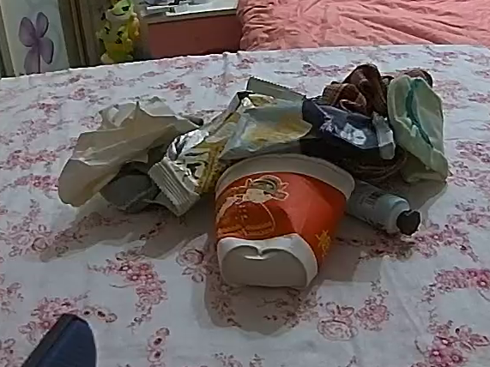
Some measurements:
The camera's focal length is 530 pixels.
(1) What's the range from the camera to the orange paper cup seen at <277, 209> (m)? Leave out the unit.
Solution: 0.305
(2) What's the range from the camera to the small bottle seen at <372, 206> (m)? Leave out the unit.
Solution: 0.343
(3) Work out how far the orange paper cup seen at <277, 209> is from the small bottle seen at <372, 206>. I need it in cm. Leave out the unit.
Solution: 7.0
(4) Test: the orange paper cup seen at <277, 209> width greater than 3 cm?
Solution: yes
